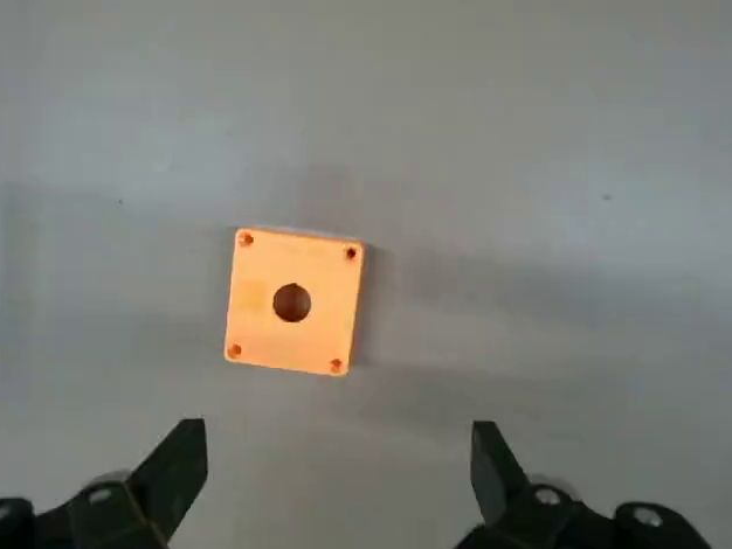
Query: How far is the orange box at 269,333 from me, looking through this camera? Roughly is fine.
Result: Maybe 0.25 meters.
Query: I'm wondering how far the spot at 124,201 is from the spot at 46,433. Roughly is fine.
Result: Best guess: 0.16 meters.
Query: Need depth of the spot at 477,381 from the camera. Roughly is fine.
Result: About 0.29 meters from the camera.
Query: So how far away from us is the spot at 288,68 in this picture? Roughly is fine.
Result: It's 0.27 meters away.
